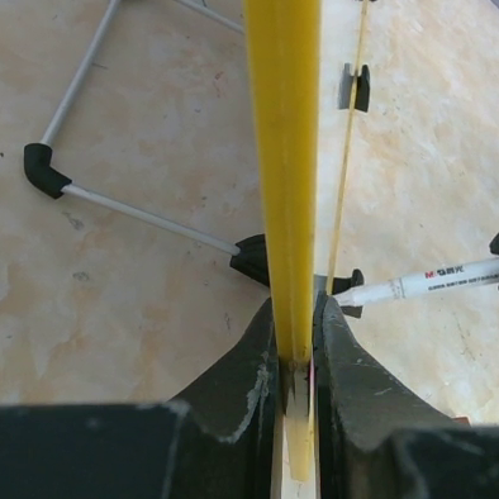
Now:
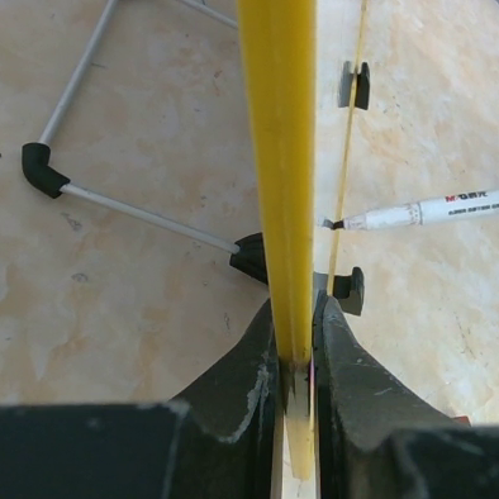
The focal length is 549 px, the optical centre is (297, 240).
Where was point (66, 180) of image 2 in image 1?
[68, 181]
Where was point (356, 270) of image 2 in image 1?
[356, 272]
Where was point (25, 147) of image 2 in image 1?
[28, 147]
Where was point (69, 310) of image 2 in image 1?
[70, 309]
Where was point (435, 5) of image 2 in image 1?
[434, 9]
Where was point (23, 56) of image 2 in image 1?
[25, 56]
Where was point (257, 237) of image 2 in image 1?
[258, 238]
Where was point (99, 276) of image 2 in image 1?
[100, 275]
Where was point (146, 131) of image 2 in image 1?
[147, 131]
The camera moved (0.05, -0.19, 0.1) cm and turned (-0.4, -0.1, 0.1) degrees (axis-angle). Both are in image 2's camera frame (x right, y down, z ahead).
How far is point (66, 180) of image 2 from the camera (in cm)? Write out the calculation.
In image 1: (68, 181)
Lens distortion: small
With the camera's turn undone = (68, 181) rotated by (0.4, 0.1, -0.1) degrees = (69, 178)
Parallax in x = 69 - 66 = 3 px, too small to triangulate
Depth ~ 23.7 cm
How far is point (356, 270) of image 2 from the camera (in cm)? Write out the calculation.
In image 1: (356, 272)
Lens distortion: small
With the camera's turn undone = (356, 272) rotated by (0.4, 0.1, -0.1) degrees = (357, 268)
Parallax in y = 268 - 270 = -2 px, too small to triangulate
Depth ~ 28.0 cm
